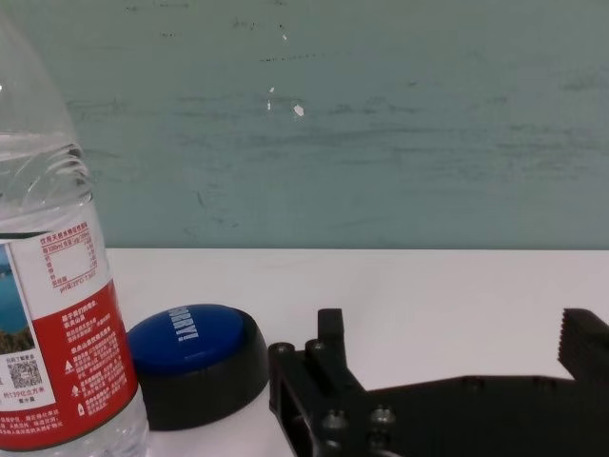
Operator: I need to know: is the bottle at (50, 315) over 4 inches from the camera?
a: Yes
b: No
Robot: a: Yes
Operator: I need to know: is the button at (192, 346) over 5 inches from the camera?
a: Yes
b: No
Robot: a: Yes
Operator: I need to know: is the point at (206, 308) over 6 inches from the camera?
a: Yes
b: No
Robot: a: Yes
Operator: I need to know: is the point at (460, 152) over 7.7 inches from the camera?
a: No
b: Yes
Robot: b: Yes
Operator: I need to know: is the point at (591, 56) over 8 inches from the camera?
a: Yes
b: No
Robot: a: Yes
